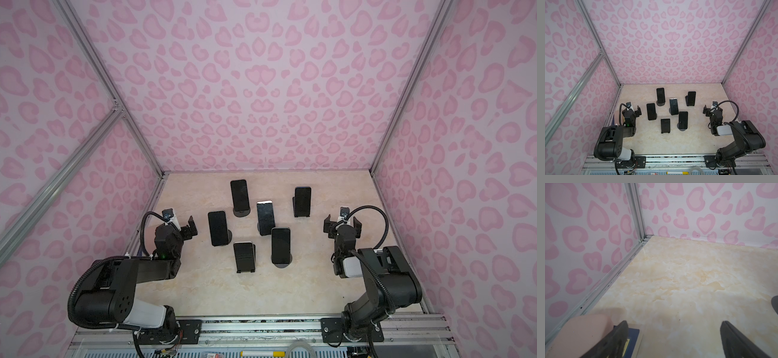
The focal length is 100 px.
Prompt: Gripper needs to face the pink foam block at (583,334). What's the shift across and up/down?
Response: To face the pink foam block at (583,334) head-on, the hand should translate 128 mm left and 50 mm down.

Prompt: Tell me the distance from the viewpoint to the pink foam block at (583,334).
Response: From the lens, the pink foam block at (583,334) is about 138 mm away.

